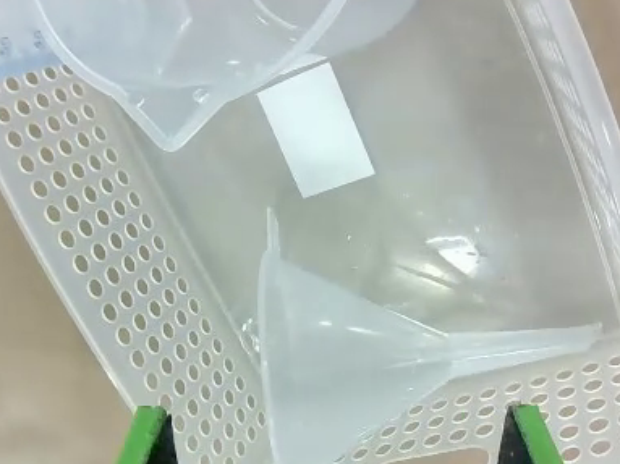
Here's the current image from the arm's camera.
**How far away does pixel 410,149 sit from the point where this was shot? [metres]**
0.241

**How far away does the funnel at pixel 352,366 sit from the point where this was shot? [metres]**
0.285

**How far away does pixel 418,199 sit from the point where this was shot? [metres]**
0.248

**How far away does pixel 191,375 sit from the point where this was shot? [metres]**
0.271

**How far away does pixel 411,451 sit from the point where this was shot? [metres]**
0.244

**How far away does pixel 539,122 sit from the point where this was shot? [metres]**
0.219

